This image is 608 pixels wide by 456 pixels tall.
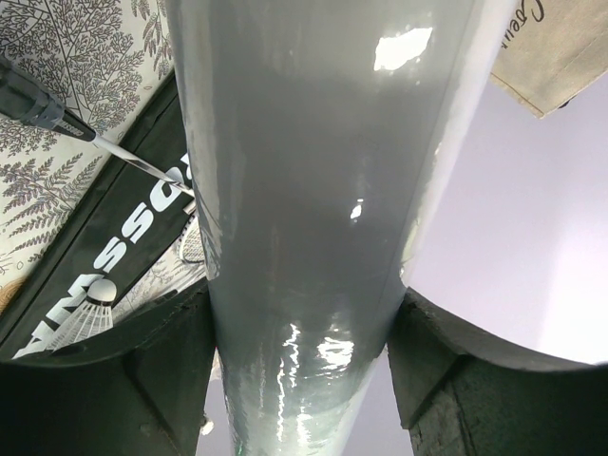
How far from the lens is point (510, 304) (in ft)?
2.49

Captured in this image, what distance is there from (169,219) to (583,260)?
64.9 centimetres

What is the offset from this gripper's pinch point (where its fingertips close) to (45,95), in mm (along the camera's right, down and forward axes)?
(-131, -89, 37)

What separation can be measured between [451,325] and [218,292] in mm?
63

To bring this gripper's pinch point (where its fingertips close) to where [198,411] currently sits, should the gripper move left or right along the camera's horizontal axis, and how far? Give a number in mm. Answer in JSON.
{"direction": "left", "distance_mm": 31}

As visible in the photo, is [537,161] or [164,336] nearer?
[164,336]

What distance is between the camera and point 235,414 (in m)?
0.15

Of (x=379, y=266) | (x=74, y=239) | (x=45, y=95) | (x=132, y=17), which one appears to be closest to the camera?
(x=379, y=266)

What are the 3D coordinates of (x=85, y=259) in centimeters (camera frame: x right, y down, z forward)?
(-20.0, 2.6, 33.4)

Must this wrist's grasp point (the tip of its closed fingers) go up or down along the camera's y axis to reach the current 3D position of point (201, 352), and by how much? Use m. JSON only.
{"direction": "down", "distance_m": 0.019}

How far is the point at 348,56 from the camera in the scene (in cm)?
5.8

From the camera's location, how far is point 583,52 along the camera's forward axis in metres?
0.28

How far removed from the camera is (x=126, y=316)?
1.716 ft

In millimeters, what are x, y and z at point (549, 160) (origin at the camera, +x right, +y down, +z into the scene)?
(365, -107, 549)

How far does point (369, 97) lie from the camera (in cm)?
6.3

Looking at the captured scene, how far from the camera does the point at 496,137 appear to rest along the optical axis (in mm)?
577

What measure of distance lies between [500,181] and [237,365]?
61.8cm

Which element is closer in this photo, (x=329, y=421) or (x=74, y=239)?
(x=329, y=421)

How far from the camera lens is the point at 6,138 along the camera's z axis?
209mm

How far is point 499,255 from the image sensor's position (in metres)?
0.70

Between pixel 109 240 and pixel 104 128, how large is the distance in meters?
0.13

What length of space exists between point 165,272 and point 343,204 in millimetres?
508

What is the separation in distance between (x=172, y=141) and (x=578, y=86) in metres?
0.35

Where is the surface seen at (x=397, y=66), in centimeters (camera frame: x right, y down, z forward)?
(1.5, -2.7, 6.0)

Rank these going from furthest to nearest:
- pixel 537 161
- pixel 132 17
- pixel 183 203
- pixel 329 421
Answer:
pixel 537 161, pixel 183 203, pixel 132 17, pixel 329 421

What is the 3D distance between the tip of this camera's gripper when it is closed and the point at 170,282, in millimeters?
480
